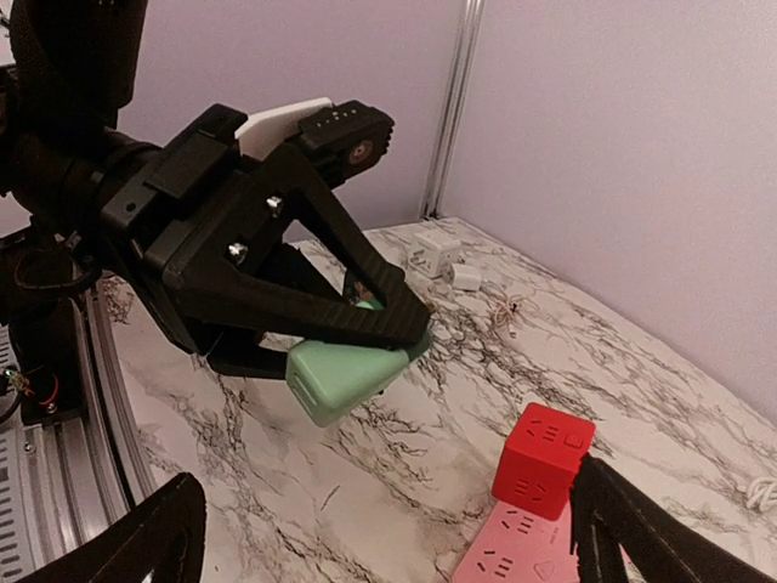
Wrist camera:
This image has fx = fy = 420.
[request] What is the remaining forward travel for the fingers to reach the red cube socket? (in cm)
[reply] 13.2 centimeters forward.
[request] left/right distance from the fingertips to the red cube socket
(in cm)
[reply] 12.1 centimeters to the right to line up with the red cube socket.
